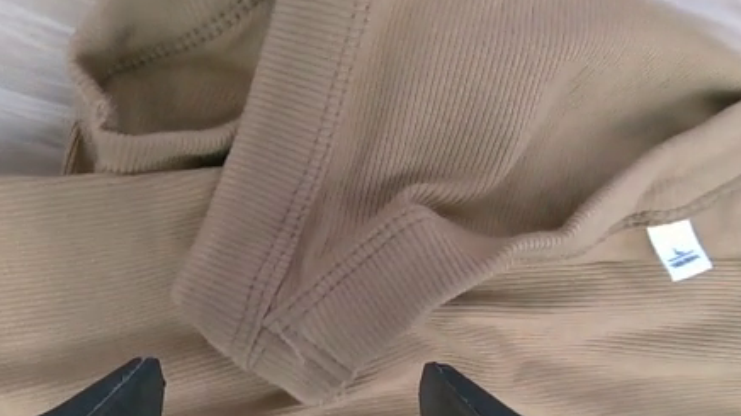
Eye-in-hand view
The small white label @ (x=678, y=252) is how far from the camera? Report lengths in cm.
The small white label @ (x=678, y=252) is at a depth of 17.9cm.
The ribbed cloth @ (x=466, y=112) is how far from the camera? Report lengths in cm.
The ribbed cloth @ (x=466, y=112) is at a depth of 16.2cm.
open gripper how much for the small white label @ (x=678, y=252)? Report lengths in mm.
The small white label @ (x=678, y=252) is roughly 12mm across.
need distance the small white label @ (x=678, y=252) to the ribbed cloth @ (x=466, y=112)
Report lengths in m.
Straight-line distance, the small white label @ (x=678, y=252) to the ribbed cloth @ (x=466, y=112): 0.072m.
